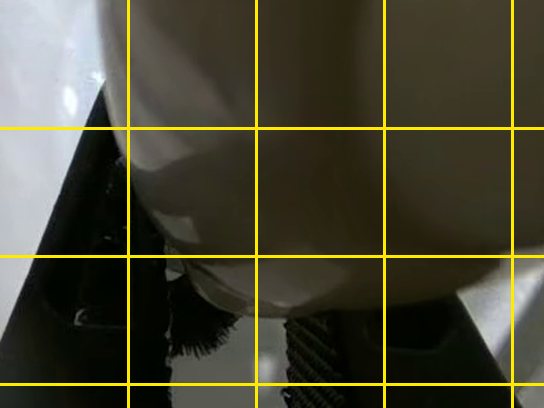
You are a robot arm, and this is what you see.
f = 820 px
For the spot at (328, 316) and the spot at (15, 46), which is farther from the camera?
the spot at (15, 46)
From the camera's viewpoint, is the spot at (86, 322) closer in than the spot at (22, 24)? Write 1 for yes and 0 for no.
1
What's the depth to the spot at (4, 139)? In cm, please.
36.6 centimeters
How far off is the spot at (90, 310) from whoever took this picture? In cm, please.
8.7 centimeters
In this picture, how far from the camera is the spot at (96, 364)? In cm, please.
8.0 centimeters
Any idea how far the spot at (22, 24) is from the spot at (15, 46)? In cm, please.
1.0 centimeters
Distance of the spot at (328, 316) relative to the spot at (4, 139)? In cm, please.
30.5 centimeters
